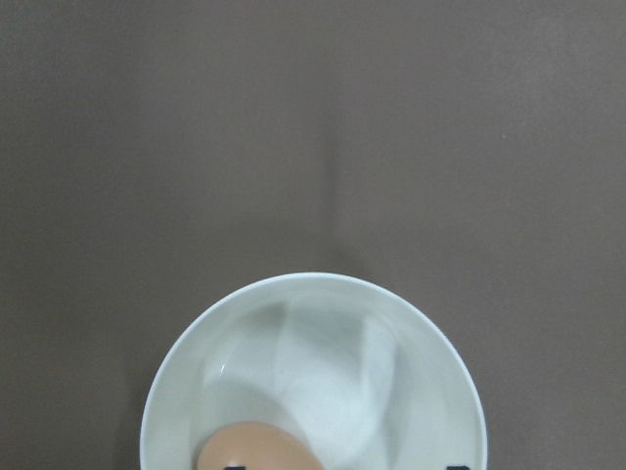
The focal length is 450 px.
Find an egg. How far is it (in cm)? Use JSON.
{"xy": [259, 448], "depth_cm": 17.7}
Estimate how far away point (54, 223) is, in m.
0.206
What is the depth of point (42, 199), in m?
0.206
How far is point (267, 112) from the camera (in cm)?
21.0
